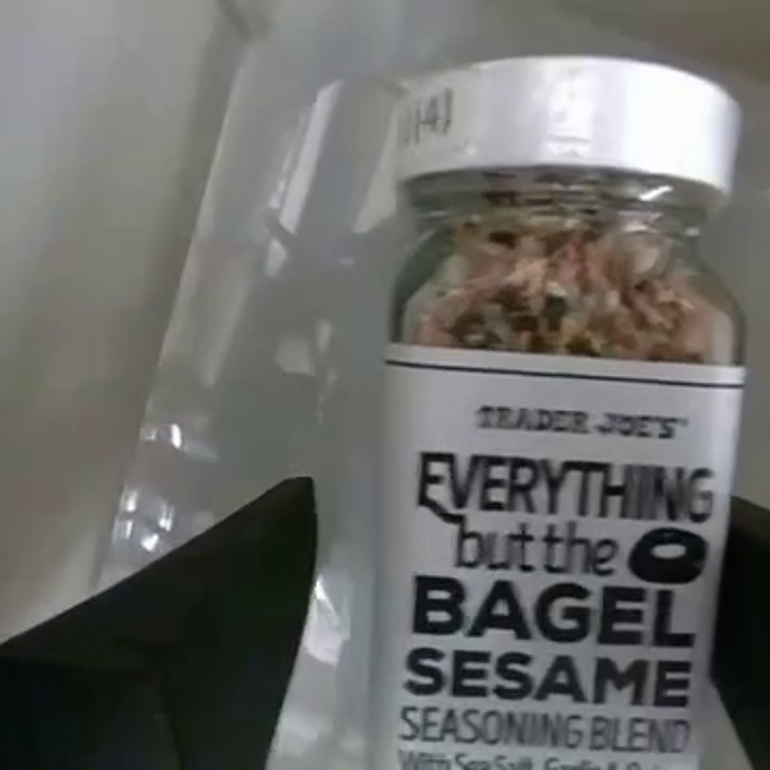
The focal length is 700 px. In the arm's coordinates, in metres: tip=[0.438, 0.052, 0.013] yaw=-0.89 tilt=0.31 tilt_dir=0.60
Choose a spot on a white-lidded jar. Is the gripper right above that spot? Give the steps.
White-lidded jar: pixel (563, 360)
Going straight down, the gripper lands at: (493, 506)
Error right in the picture ≈ 0.005 m
Error up in the picture ≈ 0.023 m
Picture right, in the arm's axes = (cos(yaw), sin(yaw)) = (cos(-0.89), sin(-0.89)) = (0.629, -0.777)
Picture up, in the arm's axes = (-sin(yaw), cos(yaw)) = (0.777, 0.629)
Move = error right · picture right + error up · picture up = 0.005 · (0.629, -0.777) + 0.023 · (0.777, 0.629) = (0.021, 0.011) m
Goal = tip + move = (0.438, 0.052) + (0.021, 0.011) = (0.459, 0.063) m
Length of the move = √(0.021² + 0.011²) = 0.024 m
Lined up (within 0.02 m)? 0.024 ≥ 0.02, so no
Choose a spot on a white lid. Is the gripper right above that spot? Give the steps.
White lid: pixel (550, 110)
Going straight down, the gripper lands at: (493, 506)
Error right in the picture ≈ 0.001 m
Error up in the picture ≈ 0.049 m
Picture right, in the arm's axes = (cos(yaw), sin(yaw)) = (cos(-0.89), sin(-0.89)) = (0.629, -0.777)
Picture up, in the arm's axes = (-sin(yaw), cos(yaw)) = (0.777, 0.629)
Move = error right · picture right + error up · picture up = 0.001 · (0.629, -0.777) + 0.049 · (0.777, 0.629) = (0.039, 0.030) m
Goal = tip + move = (0.438, 0.052) + (0.039, 0.030) = (0.477, 0.082) m
Length of the move = √(0.039² + 0.030²) = 0.049 m
Lined up (within 0.02 m)? 0.049 ≥ 0.02, so no
